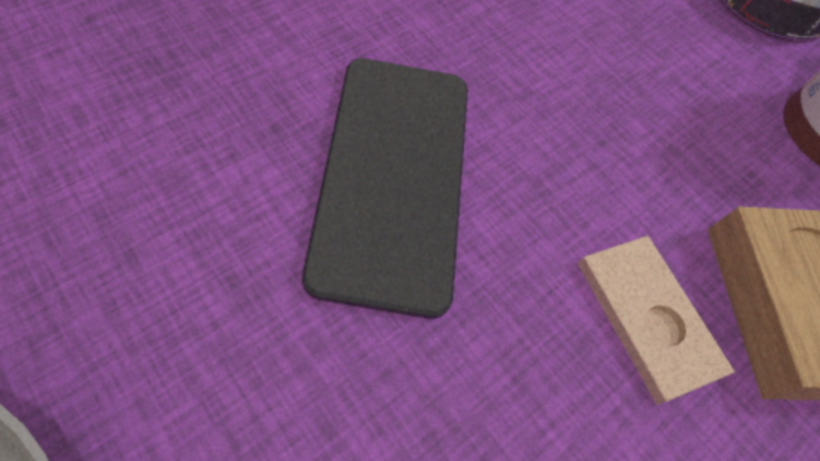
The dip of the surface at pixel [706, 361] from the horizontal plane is 0°.
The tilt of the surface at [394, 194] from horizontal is 0°.
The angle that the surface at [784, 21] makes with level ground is 90°.
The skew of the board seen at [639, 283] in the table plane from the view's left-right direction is 68°.
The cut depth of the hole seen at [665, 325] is 0.006 metres.
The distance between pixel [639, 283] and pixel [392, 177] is 0.129 metres.
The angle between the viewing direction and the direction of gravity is 28°.
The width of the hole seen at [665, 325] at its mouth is 0.019 metres.
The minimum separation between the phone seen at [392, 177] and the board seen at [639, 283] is 0.062 metres.
